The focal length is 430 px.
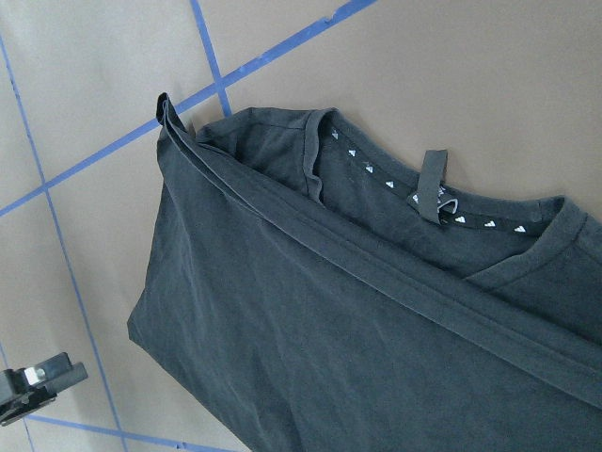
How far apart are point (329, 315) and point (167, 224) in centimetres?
22.2

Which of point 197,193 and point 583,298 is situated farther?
point 197,193

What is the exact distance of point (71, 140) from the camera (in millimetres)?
579

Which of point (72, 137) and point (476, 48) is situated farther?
point (72, 137)

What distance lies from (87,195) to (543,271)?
54.0 centimetres

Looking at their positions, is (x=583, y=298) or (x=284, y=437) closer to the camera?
(x=583, y=298)

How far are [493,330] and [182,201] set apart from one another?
0.33m

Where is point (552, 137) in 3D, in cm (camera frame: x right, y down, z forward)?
(15.5, -5.4, 26.9)

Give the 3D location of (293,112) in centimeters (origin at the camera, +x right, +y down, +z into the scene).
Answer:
(-0.8, -9.5, 37.0)

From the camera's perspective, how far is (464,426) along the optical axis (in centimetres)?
33.1

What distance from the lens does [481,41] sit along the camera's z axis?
0.28 m

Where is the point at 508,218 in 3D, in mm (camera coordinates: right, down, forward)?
(137, -4, 289)

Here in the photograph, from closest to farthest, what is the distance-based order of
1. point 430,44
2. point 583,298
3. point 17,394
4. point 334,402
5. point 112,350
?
point 583,298
point 430,44
point 334,402
point 17,394
point 112,350

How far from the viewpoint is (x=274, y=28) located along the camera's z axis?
14.45 inches

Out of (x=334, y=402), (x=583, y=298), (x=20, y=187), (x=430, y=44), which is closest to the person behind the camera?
(x=583, y=298)

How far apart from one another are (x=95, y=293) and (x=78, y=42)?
1.094 feet

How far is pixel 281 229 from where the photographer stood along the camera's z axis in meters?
0.38

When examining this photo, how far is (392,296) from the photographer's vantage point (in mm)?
334

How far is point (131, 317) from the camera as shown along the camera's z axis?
563 mm

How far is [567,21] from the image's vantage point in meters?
0.25

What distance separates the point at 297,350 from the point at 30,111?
52.4cm

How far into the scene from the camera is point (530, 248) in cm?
28.6

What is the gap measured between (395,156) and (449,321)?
12.7 cm
